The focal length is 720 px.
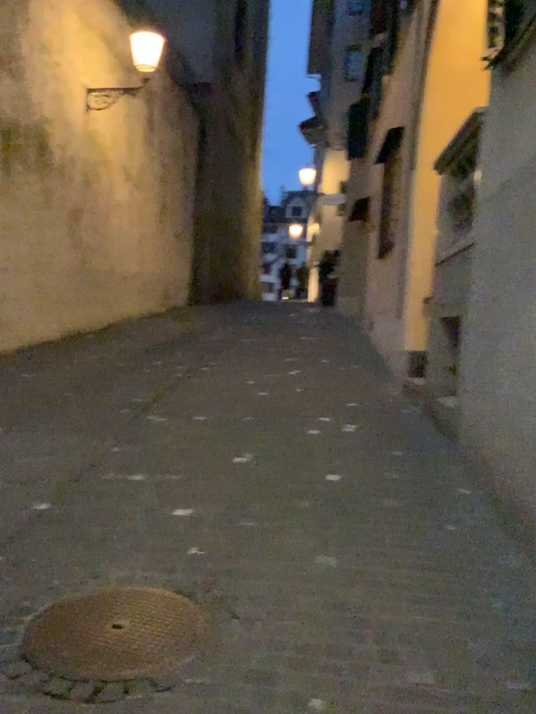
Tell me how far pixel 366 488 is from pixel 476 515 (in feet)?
2.38

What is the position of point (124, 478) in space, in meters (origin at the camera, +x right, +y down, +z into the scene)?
(-0.94, 0.80, 4.66)

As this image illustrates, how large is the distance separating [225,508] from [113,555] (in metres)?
0.86

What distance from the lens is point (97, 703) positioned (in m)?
2.31

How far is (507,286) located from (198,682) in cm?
279

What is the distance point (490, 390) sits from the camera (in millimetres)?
4026

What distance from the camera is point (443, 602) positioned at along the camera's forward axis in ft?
10.1

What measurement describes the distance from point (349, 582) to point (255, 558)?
0.49 meters

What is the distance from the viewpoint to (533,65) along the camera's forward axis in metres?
4.03

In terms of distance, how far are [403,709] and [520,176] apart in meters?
2.99

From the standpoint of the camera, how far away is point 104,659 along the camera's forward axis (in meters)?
2.57

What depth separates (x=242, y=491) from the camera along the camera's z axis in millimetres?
4473

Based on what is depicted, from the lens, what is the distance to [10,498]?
4.21 metres

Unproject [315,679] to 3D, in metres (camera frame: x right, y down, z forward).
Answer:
(0.17, 1.14, 2.51)

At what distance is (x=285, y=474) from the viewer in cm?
483

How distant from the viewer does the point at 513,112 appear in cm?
406

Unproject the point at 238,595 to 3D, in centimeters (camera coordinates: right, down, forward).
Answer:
(-13, 104, 310)
